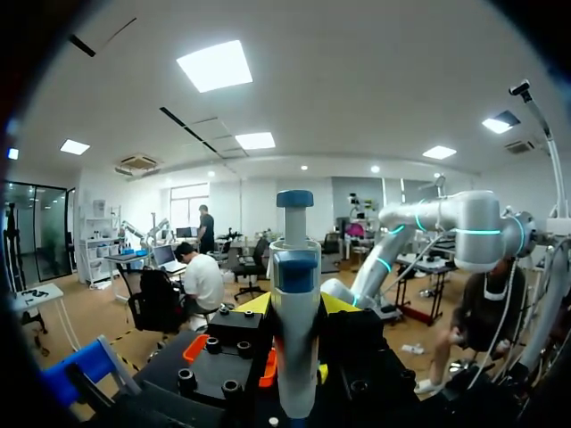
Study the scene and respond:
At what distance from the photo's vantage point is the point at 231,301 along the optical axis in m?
2.713

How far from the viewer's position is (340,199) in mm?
5410

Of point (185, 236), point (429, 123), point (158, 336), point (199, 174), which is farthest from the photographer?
point (185, 236)

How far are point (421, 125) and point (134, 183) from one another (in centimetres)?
672.3

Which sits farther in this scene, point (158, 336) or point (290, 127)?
point (290, 127)

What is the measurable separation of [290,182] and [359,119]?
320.3 centimetres

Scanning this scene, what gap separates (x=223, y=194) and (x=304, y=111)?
3.872m

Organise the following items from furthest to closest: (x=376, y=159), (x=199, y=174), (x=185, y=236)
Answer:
(x=185, y=236) → (x=199, y=174) → (x=376, y=159)

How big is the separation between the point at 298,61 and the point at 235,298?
3.240 metres

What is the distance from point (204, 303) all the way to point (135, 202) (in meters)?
4.544

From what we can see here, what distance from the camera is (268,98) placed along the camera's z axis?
1.841 meters

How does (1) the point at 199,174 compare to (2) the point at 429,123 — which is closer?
(2) the point at 429,123

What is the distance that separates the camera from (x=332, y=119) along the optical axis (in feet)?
7.709

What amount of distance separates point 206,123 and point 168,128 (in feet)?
2.028

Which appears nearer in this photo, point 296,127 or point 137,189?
point 296,127

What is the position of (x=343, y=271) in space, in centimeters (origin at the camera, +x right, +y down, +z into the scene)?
(120.1, 117.4, 440.2)

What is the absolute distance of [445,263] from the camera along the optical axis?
5.231ft

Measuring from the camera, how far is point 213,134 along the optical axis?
2.547 meters

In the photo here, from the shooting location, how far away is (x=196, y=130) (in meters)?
2.329

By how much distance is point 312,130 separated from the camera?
274.7 centimetres

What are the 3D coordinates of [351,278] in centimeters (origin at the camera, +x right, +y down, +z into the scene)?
(120.4, 118.1, 379.7)

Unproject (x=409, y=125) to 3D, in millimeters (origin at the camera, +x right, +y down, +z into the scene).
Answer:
(1768, -1503, 2222)

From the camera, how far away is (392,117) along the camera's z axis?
2.107 m
